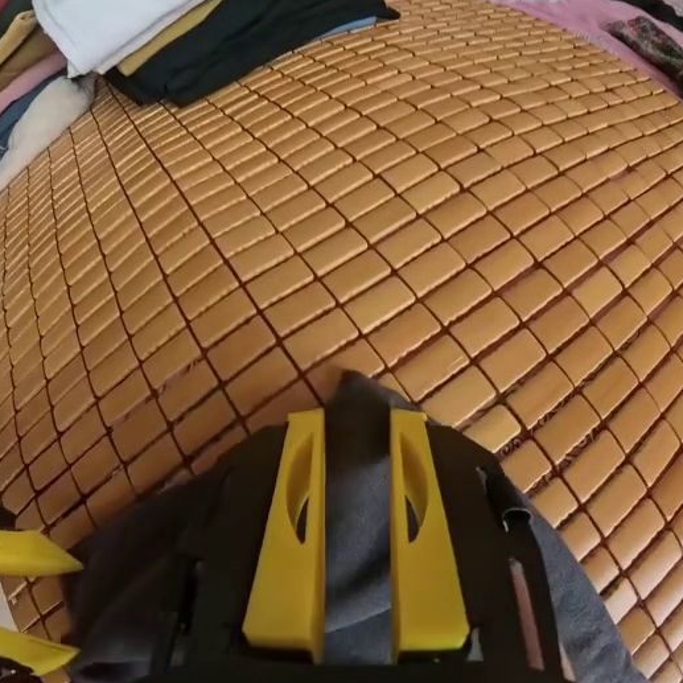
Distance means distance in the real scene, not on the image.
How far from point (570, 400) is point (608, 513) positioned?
0.197ft

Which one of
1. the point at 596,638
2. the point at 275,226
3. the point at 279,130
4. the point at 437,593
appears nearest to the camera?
the point at 437,593

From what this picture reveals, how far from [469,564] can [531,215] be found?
21.8 cm

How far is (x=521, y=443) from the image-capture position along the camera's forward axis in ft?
0.525

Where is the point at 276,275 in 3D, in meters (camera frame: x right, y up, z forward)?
(-0.037, 0.039, 0.213)

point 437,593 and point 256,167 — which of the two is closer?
point 437,593

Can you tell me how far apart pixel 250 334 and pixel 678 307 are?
262 millimetres

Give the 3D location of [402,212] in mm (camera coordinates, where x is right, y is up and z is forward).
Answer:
(37, 80, 223)

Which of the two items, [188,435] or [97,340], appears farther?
[97,340]

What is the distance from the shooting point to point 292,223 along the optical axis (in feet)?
0.760

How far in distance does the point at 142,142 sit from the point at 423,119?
26.1cm

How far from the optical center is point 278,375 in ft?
0.611

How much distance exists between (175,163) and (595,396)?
34.3 centimetres

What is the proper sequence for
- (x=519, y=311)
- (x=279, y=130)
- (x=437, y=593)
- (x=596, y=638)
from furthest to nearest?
(x=279, y=130), (x=519, y=311), (x=596, y=638), (x=437, y=593)

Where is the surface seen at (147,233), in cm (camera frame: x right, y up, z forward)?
(-14.0, 8.3, 24.9)

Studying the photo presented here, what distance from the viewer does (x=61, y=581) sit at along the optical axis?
152 mm

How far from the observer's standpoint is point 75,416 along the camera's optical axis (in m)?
0.196

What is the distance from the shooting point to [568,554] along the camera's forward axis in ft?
0.410

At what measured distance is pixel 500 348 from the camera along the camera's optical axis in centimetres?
18.0

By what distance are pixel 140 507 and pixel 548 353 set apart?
22.6 centimetres

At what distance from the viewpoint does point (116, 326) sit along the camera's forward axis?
0.218m

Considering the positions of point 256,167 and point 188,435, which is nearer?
point 188,435

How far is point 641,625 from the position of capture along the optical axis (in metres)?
0.111
